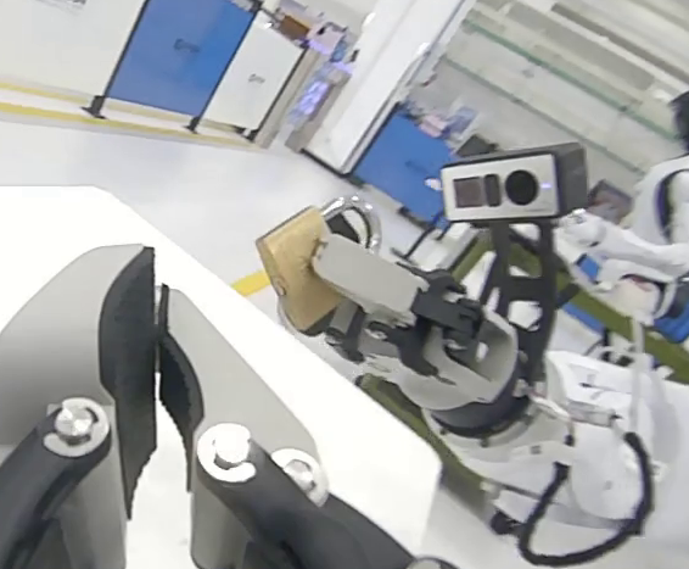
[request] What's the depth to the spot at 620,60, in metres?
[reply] 6.392 m.
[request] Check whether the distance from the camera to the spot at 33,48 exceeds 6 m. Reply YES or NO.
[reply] NO.
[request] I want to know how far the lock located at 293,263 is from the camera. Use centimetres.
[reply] 25.3 cm.
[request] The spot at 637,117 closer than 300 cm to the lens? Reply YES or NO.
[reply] NO.
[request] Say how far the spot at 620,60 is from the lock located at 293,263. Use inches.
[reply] 275.5 in.
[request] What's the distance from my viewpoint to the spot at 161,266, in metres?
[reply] 0.714 m.
